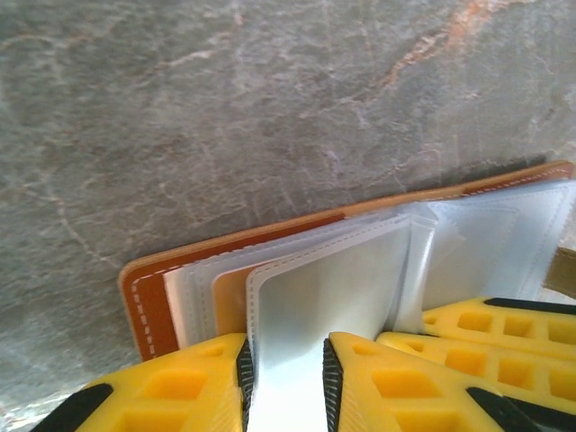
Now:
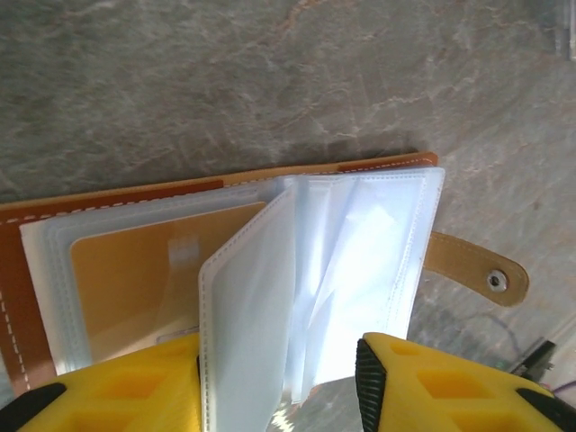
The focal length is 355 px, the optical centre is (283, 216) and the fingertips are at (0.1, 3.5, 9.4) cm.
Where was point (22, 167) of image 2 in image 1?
[89, 219]
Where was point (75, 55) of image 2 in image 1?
[160, 106]
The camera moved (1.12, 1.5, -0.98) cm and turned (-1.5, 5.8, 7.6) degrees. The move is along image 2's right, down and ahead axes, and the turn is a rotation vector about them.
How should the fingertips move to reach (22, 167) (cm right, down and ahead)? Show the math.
In image 1: (89, 219)
Lens distortion: small
With the camera's turn undone = (89, 219) rotated by (1.5, -5.8, -7.6) degrees = (41, 239)
Parallax in y = 239 - 167 = 72 px
Pixels from centre = 239 - 216 = 23 px
Depth = (focal length · move down - pixels from centre · move ahead) / parallax = (355 · 1.5 - 23 · (-0.98)) / 72 = (532.5 - (-22.54)) / 72 = 555.04 / 72 = 7.7 cm
Right of the camera = (x - centre x) · depth / focal length = (22 - 283) · 7.7 / 355 = -5.7 cm
Down from the camera = (y - centre y) · depth / focal length = (167 - 216) · 7.7 / 355 = -1.1 cm
Offset = (right, down, depth) - fingertips = (-5.7, -1.1, 7.7) - (0.1, 3.5, 9.4) = (-5.8, -4.6, -1.7) cm
Between the fingers? no
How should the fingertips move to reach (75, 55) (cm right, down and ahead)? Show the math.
In image 1: (160, 106)
Lens distortion: small
With the camera's turn undone = (160, 106) rotated by (1.5, -5.8, -7.6) degrees = (102, 111)
Parallax in y = 111 - 55 = 56 px
Pixels from centre = 111 - 216 = -105 px
Depth = (focal length · move down - pixels from centre · move ahead) / parallax = (355 · 1.5 - (-105) · (-0.98)) / 56 = (532.5 - 102.9) / 56 = 429.6 / 56 = 7.7 cm
Right of the camera = (x - centre x) · depth / focal length = (75 - 283) · 7.7 / 355 = -4.5 cm
Down from the camera = (y - centre y) · depth / focal length = (55 - 216) · 7.7 / 355 = -3.5 cm
Offset = (right, down, depth) - fingertips = (-4.5, -3.5, 7.7) - (0.1, 3.5, 9.4) = (-4.6, -7.0, -1.7) cm
Between the fingers? no
